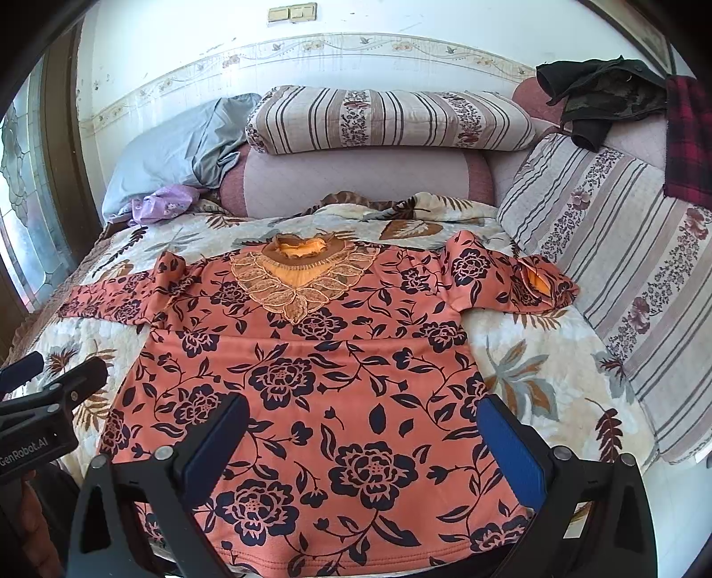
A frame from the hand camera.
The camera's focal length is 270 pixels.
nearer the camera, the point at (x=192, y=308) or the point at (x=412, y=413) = The point at (x=412, y=413)
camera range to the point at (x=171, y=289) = 0.41 m
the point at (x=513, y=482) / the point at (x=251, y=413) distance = 0.26 m
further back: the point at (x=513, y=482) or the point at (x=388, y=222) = The point at (x=388, y=222)
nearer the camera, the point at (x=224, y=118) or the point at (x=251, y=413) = The point at (x=251, y=413)
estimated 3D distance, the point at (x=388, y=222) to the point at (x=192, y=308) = 0.47 m
